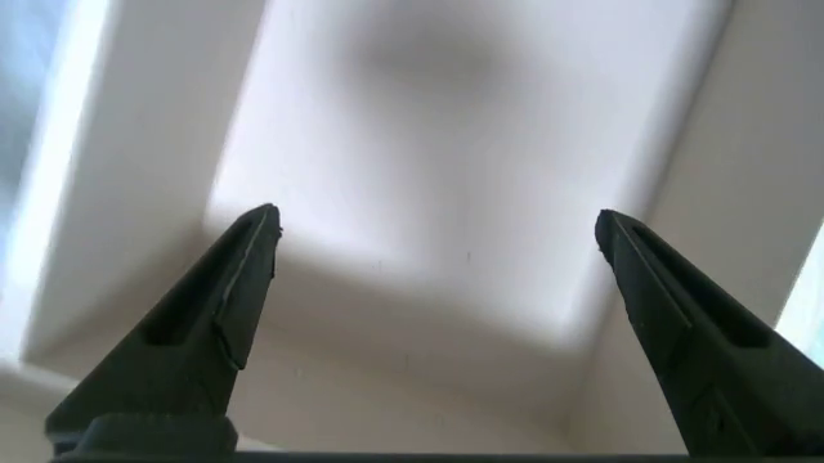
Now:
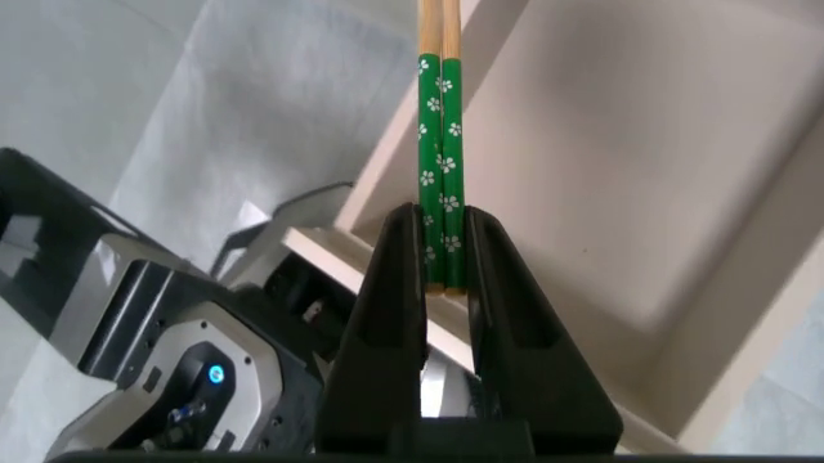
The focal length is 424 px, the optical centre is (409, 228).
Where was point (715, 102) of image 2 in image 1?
[595, 22]
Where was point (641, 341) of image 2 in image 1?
[555, 363]
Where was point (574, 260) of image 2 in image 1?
[452, 277]
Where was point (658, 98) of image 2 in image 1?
[520, 26]
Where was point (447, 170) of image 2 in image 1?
moved
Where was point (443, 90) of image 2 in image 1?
moved
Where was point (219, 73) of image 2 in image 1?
out of view
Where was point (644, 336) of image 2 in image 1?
[557, 356]
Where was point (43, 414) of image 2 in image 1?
out of view
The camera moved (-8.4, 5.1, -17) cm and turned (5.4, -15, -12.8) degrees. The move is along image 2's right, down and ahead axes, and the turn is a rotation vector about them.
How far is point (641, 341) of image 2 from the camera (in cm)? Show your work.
Same point in image 1: (555, 363)
Lens distortion: small
With the camera's turn undone = (555, 363) rotated by (-5.4, 15, 12.8) degrees = (657, 478)
Parallax in y = 478 - 341 = 137 px
Pixels from centre = 478 - 228 = 250 px
Depth = (focal length * move down - pixels from centre * move ahead) / parallax = (424 * 5.1 - 250 * (-17)) / 137 = (2162.4 - (-4250)) / 137 = 6412.4 / 137 = 46.8 cm
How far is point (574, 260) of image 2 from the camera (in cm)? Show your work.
Same point in image 1: (452, 277)
Lens distortion: small
With the camera's turn undone = (452, 277) rotated by (-5.4, 15, 12.8) degrees = (553, 344)
Parallax in y = 344 - 260 = 84 px
Pixels from centre = 344 - 228 = 116 px
Depth = (focal length * move down - pixels from centre * move ahead) / parallax = (424 * 5.1 - 116 * (-17)) / 84 = (2162.4 - (-1972)) / 84 = 4134.4 / 84 = 49.2 cm
